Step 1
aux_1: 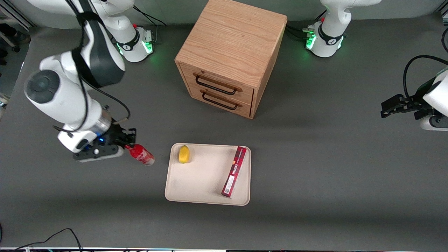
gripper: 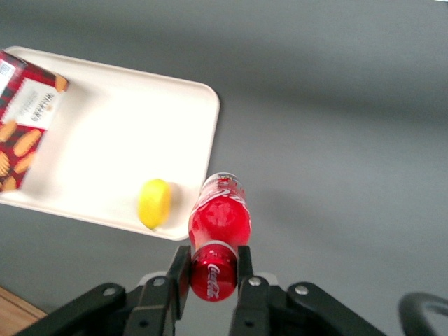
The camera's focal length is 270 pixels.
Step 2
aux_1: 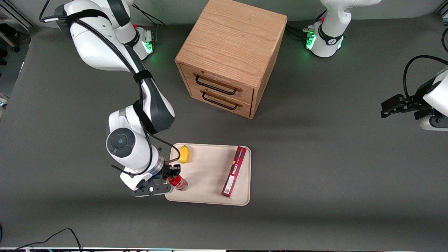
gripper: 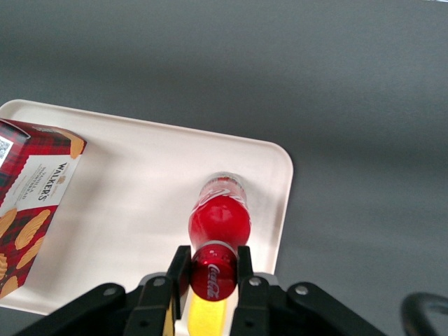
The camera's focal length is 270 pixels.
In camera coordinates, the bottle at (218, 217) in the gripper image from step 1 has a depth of 18cm.
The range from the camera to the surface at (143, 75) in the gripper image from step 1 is 46cm.
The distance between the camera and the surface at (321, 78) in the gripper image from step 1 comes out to 45cm.
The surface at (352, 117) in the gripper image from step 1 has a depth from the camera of 45cm.
